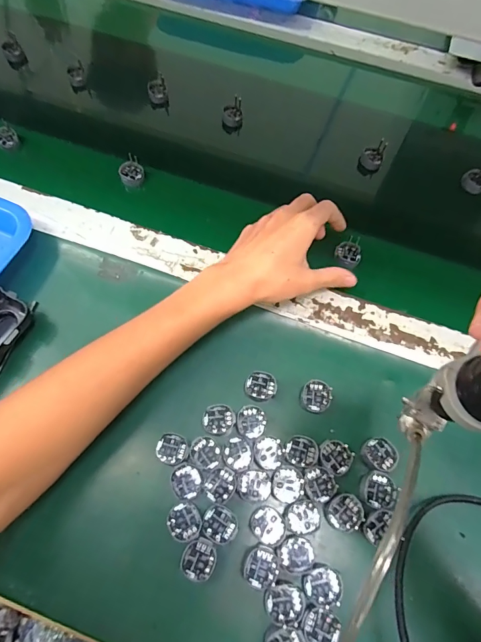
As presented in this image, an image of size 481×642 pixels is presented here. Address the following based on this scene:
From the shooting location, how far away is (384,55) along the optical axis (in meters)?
0.565

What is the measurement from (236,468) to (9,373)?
0.747 ft

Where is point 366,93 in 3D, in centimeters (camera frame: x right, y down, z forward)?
(35.1, -63.5, 106.3)

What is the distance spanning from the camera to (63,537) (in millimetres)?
305

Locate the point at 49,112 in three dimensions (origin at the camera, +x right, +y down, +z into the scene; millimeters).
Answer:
(-535, -586, 1069)

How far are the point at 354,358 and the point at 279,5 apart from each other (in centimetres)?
59.4

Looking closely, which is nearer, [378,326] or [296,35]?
[378,326]

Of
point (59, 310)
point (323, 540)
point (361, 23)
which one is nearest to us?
point (323, 540)

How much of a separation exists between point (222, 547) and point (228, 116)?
1.628 ft

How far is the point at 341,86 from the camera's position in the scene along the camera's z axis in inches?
42.36

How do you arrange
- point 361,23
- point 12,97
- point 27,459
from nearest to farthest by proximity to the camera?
point 27,459 → point 361,23 → point 12,97

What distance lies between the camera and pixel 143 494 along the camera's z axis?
0.313 metres

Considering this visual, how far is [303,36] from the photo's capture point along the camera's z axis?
0.578m

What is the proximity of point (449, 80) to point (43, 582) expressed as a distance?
0.753 meters

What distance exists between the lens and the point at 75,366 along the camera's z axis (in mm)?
282

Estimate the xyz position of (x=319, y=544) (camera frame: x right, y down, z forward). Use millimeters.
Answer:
(62, 175, 299)

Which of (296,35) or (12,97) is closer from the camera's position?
(296,35)

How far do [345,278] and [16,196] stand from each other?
0.374 m

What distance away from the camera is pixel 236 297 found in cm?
32.4

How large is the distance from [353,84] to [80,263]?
1.013 meters

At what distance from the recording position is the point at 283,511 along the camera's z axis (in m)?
0.306

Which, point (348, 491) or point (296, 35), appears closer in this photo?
point (348, 491)

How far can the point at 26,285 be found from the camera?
1.273 feet
